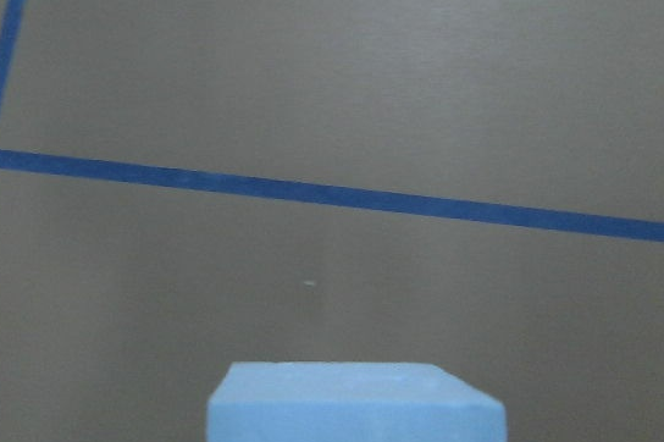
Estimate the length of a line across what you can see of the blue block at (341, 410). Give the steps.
Actual size ≈ 6.1 cm
Edges: (208, 410), (503, 410)
Size in pixels = 503 − 208 = 295 px
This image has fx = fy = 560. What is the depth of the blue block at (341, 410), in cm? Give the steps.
Depth = focal length × actual size ÷ size in pixels = 560 × 6.1 ÷ 295 = 11.6 cm
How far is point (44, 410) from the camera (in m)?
0.278
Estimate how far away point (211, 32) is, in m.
0.317
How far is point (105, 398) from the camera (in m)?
0.279
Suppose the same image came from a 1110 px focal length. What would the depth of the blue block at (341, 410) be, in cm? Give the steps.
Depth = focal length × actual size ÷ size in pixels = 1110 × 6.1 ÷ 295 = 23.0 cm
